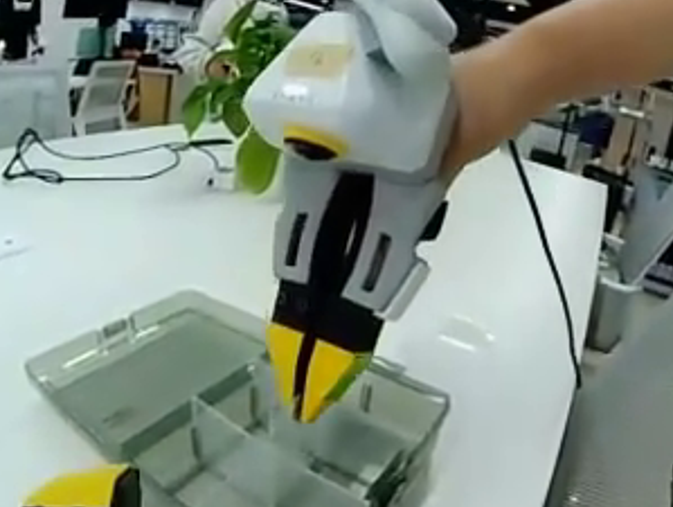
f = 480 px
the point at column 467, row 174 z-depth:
1200 mm
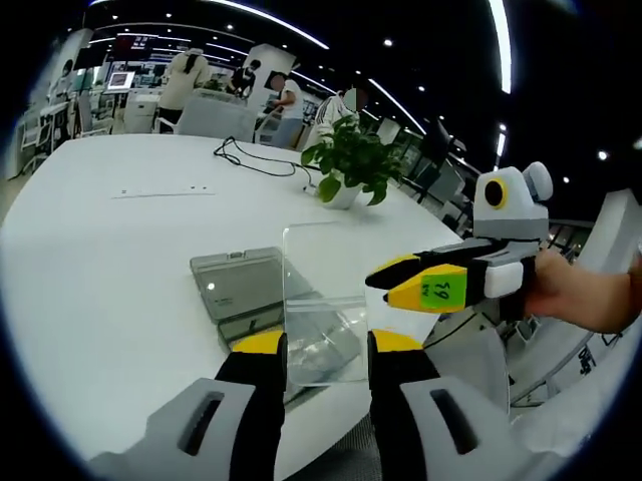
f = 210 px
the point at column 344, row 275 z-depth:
140 mm
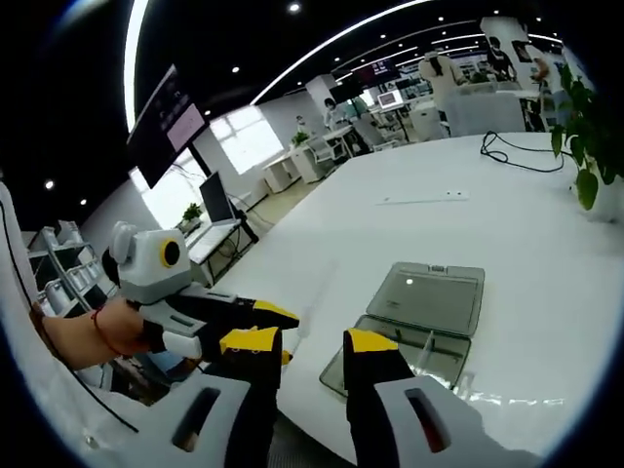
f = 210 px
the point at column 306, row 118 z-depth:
5858 mm
